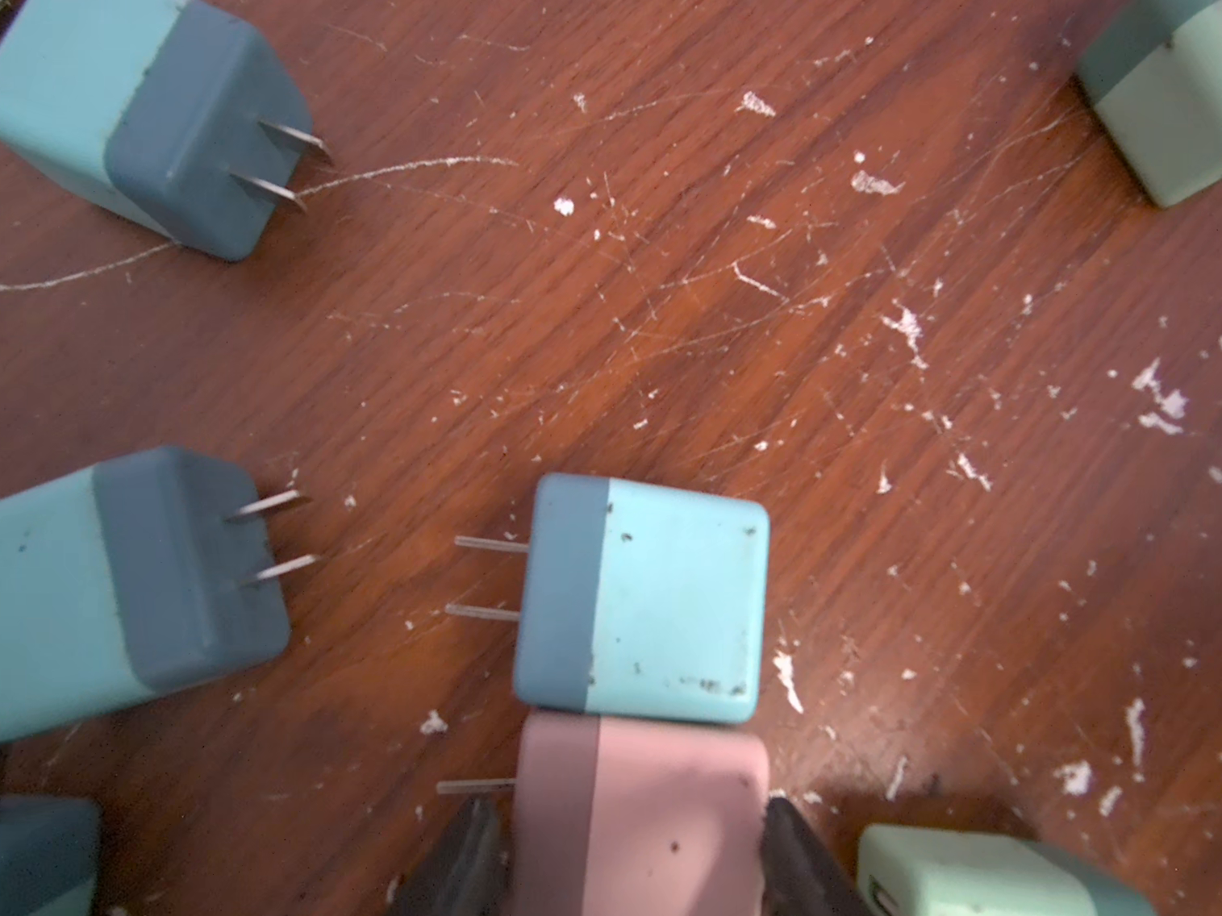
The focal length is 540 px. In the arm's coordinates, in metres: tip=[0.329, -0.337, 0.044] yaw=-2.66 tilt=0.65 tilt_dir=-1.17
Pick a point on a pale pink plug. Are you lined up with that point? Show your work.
Pale pink plug: at (634, 818)
Going straight down, the gripper lands at: (621, 806)
Offset right in the image: about 0.001 m
Offset up in the image: about 0.002 m
Image right, in the arm's axes = (cos(yaw), sin(yaw)) = (cos(-2.66), sin(-2.66)) = (-0.886, -0.463)
Image up, in the arm's axes = (-sin(yaw), cos(yaw)) = (0.463, -0.886)
Move = offset right * image right + offset up * image up = 0.001 * (-0.886, -0.463) + 0.002 * (0.463, -0.886) = (0.000, -0.002) m
Goal = tip + move = (0.329, -0.337) + (0.000, -0.002) = (0.329, -0.339) m
Distance to move = sqrt(0.000^2 + (-0.002)^2) = 0.002 m
Lined up (within 0.02 m)? 0.002 < 0.02, so yes
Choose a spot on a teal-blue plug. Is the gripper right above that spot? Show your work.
Teal-blue plug: at (642, 597)
Going straight down, the gripper lands at: (621, 806)
Offset right in the image: about 0.004 m
Offset up in the image: about 0.033 m
Image right, in the arm's axes = (cos(yaw), sin(yaw)) = (cos(-2.66), sin(-2.66)) = (-0.886, -0.463)
Image up, in the arm's axes = (-sin(yaw), cos(yaw)) = (0.463, -0.886)
Move = offset right * image right + offset up * image up = 0.004 * (-0.886, -0.463) + 0.033 * (0.463, -0.886) = (0.012, -0.031) m
Goal = tip + move = (0.329, -0.337) + (0.012, -0.031) = (0.341, -0.368) m
Distance to move = sqrt(0.012^2 + (-0.031)^2) = 0.033 m
Lined up (within 0.02 m)? 0.033 >= 0.02, so no
